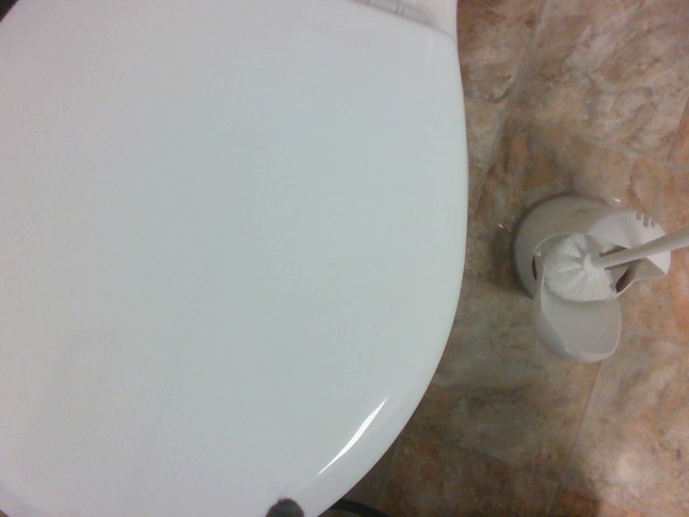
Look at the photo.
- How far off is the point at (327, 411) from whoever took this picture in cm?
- The camera is 46.6 centimetres from the point at (327, 411).
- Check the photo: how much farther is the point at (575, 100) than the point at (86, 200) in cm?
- Around 67.6 centimetres, I think.
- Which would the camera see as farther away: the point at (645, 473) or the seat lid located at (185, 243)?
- The point at (645, 473).
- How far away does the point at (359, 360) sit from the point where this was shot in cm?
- Looks like 46.6 centimetres.
